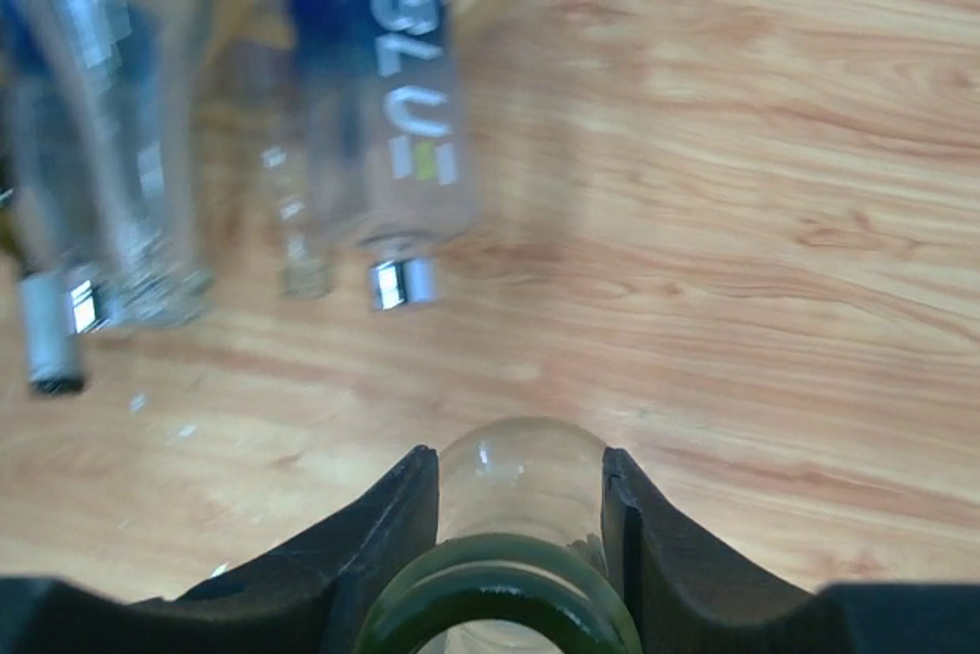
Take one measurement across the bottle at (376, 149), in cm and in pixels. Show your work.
Real size ≈ 7.4 cm
Endpoints: (310, 158), (465, 139)
Size in the image = √((465 − 310)² + (158 − 139)²) = 156 px
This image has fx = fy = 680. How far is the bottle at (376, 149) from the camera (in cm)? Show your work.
Depth = focal length × real size ÷ size in the image = 680 × 7.4 ÷ 156 = 32.3 cm
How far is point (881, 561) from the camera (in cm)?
46.3
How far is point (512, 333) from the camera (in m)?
0.473
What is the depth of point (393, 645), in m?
0.090
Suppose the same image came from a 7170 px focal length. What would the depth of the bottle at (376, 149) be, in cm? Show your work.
Depth = focal length × real size ÷ size in the image = 7170 × 7.4 ÷ 156 = 340.1 cm
